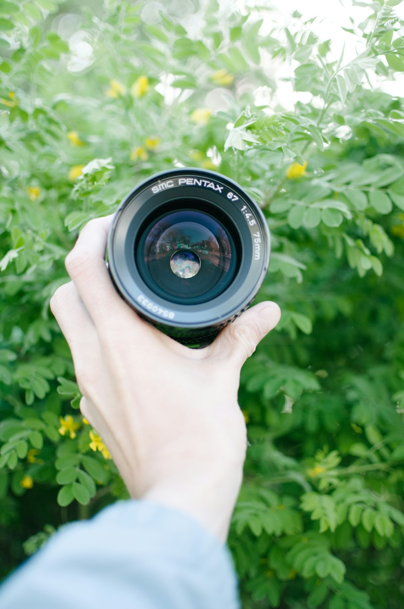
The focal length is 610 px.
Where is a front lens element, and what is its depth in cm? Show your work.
Location: (187, 256)
Endpoints: (139, 242), (234, 270)
Span in pixels = sqrt((234 - 139)**2 + (270 - 242)**2) = 99 px
Actual span ~ 5.6 cm
Distance = focal length * actual span / span in pixels = 610 * 5.6 / 99 = 34.5 cm
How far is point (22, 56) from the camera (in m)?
0.407
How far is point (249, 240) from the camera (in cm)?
32.0
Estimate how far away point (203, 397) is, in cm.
27.6
